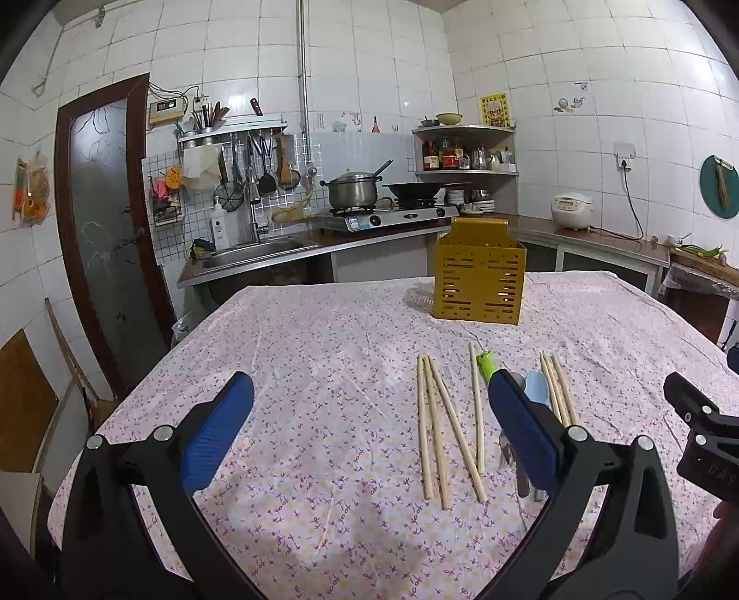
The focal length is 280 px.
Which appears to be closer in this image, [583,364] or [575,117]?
[583,364]

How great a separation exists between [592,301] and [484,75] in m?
2.102

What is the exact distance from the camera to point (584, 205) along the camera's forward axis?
45.02 inches

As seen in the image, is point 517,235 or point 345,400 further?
point 517,235

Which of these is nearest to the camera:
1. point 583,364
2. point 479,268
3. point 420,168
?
point 583,364

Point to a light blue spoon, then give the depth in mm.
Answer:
[537, 386], 283 mm

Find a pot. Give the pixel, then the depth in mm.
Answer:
[354, 194], 1311 mm

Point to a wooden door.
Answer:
(106, 231)

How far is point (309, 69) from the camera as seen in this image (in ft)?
4.322

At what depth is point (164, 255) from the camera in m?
1.246

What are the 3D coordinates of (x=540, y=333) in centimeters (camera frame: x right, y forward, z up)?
(28.0, 40.4, -6.3)

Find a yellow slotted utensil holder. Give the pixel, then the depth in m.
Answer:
(479, 277), 0.439 m

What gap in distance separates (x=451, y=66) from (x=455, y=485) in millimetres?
2751

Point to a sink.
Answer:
(250, 252)

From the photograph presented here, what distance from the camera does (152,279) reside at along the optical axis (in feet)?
4.042

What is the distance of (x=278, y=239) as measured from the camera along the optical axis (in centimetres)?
141.6

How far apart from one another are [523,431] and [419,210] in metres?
1.421

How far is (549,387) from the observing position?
0.282m

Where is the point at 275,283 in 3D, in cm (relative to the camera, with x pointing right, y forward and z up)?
(-38.3, 111.6, 4.5)

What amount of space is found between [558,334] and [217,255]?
131.7 cm

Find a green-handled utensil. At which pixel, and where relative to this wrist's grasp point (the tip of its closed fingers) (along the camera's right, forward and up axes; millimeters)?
(485,365), offset (149, 206, -56)

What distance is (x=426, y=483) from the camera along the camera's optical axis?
0.199 meters

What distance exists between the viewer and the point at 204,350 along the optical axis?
1.349 ft
